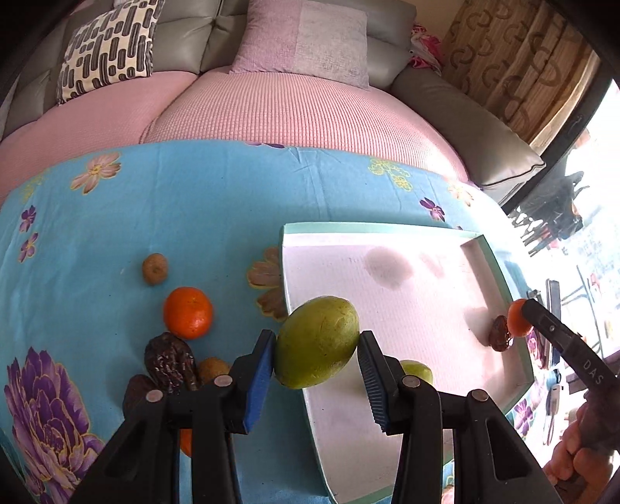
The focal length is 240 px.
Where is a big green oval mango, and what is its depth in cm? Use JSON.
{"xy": [317, 341], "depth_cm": 10.1}
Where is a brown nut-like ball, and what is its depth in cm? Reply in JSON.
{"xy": [155, 268], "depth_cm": 16.3}
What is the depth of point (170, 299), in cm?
14.6
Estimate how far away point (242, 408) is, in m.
0.07
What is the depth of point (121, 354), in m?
0.14
